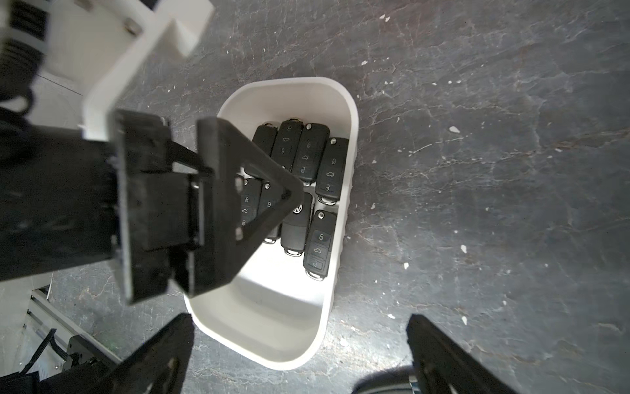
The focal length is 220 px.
What lateral offset separates the VW fob seen at (295, 229) from the gripper's fingertips, in cm? A rough figure will do.
-> left 1 cm
how far do the fingers have to go forward to get to the VW fob seen at (295, 229)
A) 14 cm
B) 28 cm
C) 109 cm
D) 55 cm
-> A)
